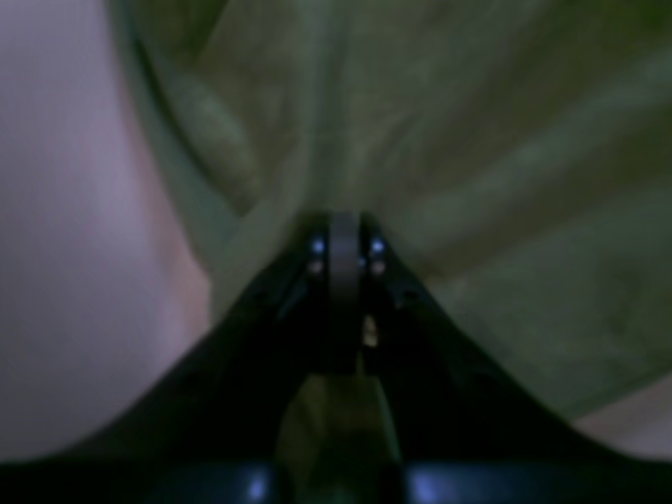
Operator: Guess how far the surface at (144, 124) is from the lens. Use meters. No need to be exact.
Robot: 0.14 meters
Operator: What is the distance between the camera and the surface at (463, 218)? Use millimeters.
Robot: 132 millimeters
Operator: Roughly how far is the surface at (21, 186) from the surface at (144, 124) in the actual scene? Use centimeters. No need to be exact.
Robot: 7 centimeters
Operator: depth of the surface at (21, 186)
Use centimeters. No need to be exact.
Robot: 16 centimeters
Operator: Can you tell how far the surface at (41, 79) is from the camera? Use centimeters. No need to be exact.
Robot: 16 centimeters
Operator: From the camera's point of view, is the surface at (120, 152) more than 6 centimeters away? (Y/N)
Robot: Y
